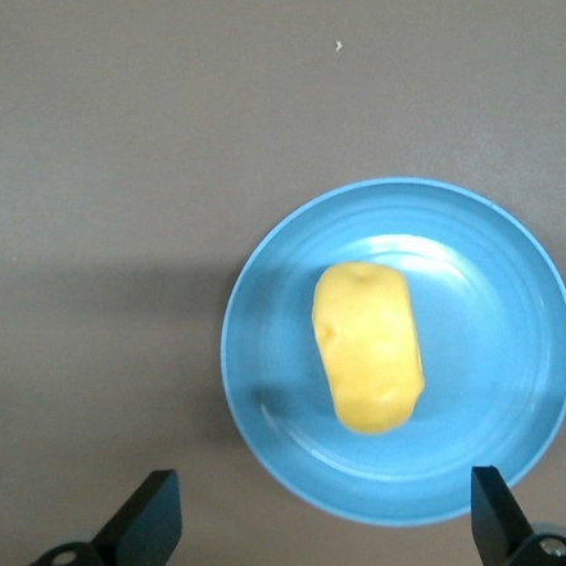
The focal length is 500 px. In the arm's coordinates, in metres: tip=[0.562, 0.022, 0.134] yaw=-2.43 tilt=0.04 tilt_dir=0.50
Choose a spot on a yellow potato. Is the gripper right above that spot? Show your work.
Yellow potato: at (362, 312)
Going straight down, the gripper lands at: (341, 399)
Error right in the image ≈ 0.011 m
Error up in the image ≈ 0.043 m
Image right, in the arm's axes = (cos(yaw), sin(yaw)) = (cos(-2.43), sin(-2.43)) = (-0.757, -0.653)
Image up, in the arm's axes = (-sin(yaw), cos(yaw)) = (0.653, -0.757)
Move = error right × image right + error up × image up = 0.011 × (-0.757, -0.653) + 0.043 × (0.653, -0.757) = (0.020, -0.040) m
New position = tip + move = (0.562, 0.022) + (0.020, -0.040) = (0.582, -0.018) m
Length of the move = √(0.020² + (-0.040)²) = 0.045 m
Lined up (within 0.02 m)? 0.045 ≥ 0.02, so no
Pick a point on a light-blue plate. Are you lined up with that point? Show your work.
Light-blue plate: at (488, 293)
Going straight down, the gripper lands at: (341, 399)
Error right in the image ≈ 0.083 m
Error up in the image ≈ 0.047 m
Image right, in the arm's axes = (cos(yaw), sin(yaw)) = (cos(-2.43), sin(-2.43)) = (-0.757, -0.653)
Image up, in the arm's axes = (-sin(yaw), cos(yaw)) = (0.653, -0.757)
Move = error right × image right + error up × image up = 0.083 × (-0.757, -0.653) + 0.047 × (0.653, -0.757) = (-0.032, -0.090) m
New position = tip + move = (0.562, 0.022) + (-0.032, -0.090) = (0.530, -0.068) m
Length of the move = √((-0.032)² + (-0.090)²) = 0.096 m
Lined up (within 0.02 m)? 0.096 ≥ 0.02, so no
